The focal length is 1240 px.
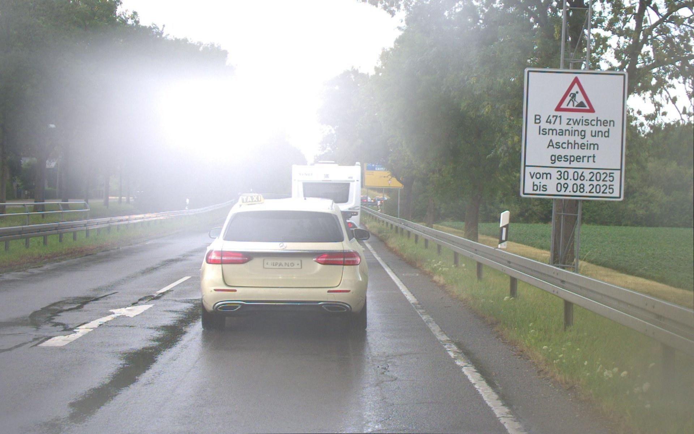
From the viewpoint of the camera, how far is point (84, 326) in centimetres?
1450

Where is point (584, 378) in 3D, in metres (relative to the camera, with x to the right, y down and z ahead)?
(1.92, 1.32, 9.90)

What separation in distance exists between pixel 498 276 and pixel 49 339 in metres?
10.9

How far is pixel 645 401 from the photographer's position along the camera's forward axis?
854cm

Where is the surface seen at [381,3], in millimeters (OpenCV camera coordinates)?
(858, -4904, 29268)

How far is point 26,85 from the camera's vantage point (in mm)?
54129

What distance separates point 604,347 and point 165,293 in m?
9.04

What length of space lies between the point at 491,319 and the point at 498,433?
23.7 ft

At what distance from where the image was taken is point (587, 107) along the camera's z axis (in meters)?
24.0

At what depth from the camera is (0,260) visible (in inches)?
1027

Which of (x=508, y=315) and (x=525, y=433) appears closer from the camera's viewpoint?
(x=525, y=433)

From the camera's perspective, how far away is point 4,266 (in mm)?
25157

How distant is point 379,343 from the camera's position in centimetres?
1293

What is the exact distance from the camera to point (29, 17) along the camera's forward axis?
2147 inches

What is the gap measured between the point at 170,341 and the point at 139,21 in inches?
2417

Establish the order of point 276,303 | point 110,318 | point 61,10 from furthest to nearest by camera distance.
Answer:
point 61,10, point 110,318, point 276,303

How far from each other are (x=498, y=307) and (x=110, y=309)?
5099 millimetres

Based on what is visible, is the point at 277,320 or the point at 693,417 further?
the point at 277,320

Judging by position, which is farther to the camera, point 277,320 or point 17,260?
point 17,260

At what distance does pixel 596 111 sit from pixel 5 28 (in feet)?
138

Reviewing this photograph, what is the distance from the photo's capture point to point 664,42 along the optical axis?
26560 mm

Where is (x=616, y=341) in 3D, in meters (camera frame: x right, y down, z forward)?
(2.73, 1.29, 12.45)

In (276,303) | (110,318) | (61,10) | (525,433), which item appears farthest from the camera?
(61,10)
